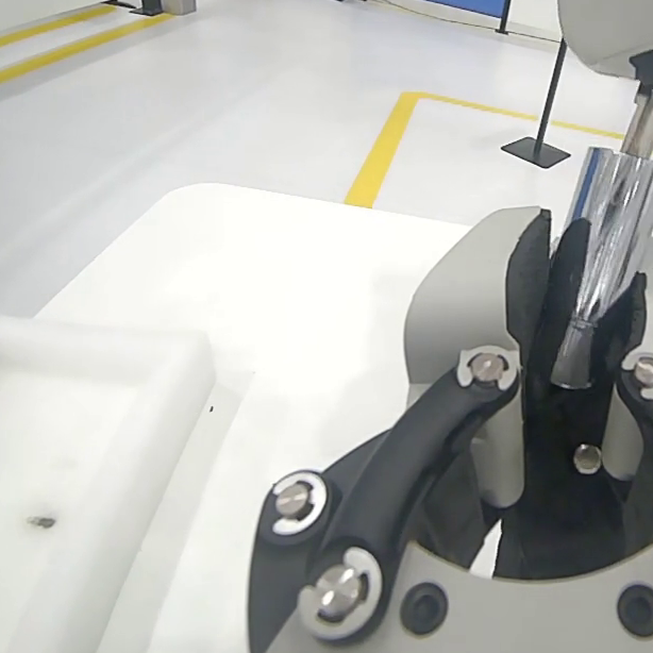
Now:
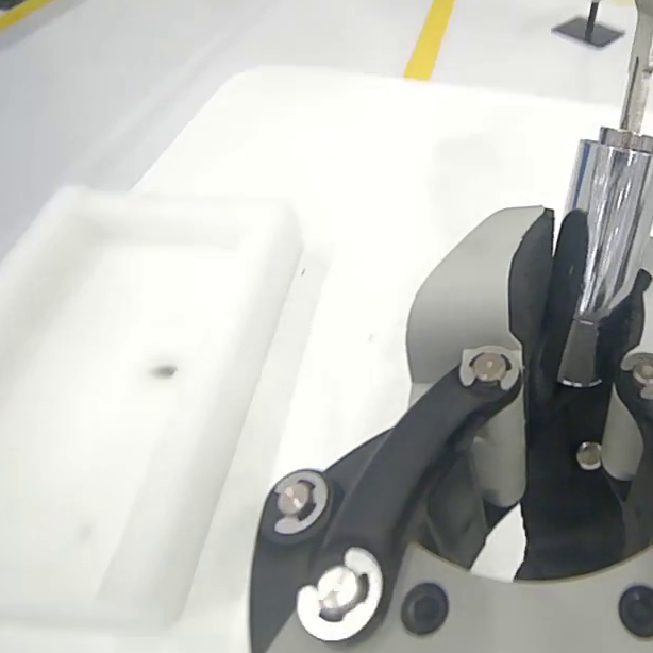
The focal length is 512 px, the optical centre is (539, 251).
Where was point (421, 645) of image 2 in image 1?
on the gripper
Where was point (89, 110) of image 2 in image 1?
[19, 196]
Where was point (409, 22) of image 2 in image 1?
[365, 132]
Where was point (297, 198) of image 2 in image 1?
[217, 325]
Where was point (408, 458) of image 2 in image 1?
on the gripper
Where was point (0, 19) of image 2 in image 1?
out of view
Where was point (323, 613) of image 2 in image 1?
on the gripper
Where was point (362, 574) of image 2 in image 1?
on the gripper
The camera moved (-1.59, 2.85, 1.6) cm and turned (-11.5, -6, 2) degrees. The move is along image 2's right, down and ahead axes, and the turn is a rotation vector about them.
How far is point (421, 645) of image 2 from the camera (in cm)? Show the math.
Match in image 1: it moves with the camera, so can't triangulate
Estimated depth ≈ 5.4 cm
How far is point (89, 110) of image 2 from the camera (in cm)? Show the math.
Match in image 1: (19, 196)
Lens distortion: too large to triangulate
Estimated depth ≈ 148.5 cm
